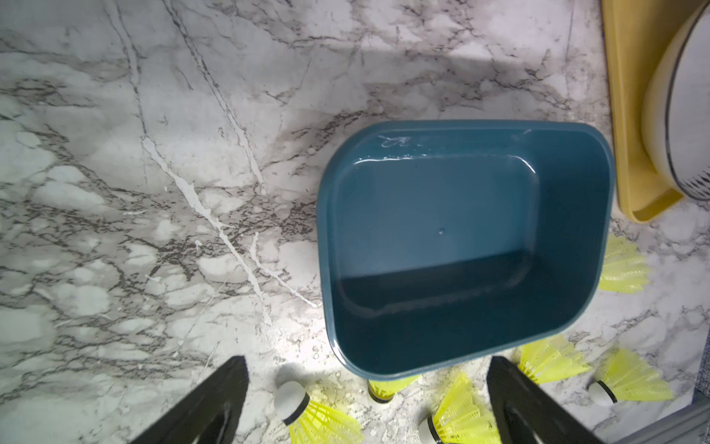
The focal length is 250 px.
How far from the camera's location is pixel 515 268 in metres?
0.26

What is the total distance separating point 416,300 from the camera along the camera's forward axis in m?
0.24

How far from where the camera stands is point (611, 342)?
1.112 ft

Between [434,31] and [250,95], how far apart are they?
6.08 inches

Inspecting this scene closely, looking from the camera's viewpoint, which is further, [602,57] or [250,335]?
[602,57]

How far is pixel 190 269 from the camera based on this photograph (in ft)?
0.63

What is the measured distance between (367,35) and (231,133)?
0.12m

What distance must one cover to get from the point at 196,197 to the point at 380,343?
0.571 ft

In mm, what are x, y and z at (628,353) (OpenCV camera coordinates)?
(374, 168, 325)

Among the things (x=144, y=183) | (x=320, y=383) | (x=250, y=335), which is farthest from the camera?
(x=320, y=383)

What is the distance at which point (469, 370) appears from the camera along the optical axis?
280mm

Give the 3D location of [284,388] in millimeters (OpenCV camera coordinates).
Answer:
(-60, 133, 212)

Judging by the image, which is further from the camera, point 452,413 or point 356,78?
point 452,413

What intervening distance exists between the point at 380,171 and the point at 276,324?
151 millimetres

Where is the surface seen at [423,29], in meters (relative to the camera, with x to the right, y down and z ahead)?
(0.055, -0.145, 0.202)

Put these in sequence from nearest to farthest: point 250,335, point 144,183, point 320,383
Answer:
point 144,183
point 250,335
point 320,383

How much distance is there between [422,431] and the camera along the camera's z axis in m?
0.26

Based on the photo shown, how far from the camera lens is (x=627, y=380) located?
0.32 meters

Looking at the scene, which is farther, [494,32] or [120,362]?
[494,32]

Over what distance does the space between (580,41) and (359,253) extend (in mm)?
290

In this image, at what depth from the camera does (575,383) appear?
0.33 m

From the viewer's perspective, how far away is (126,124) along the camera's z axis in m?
0.17

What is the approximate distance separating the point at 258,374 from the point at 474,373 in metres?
0.24
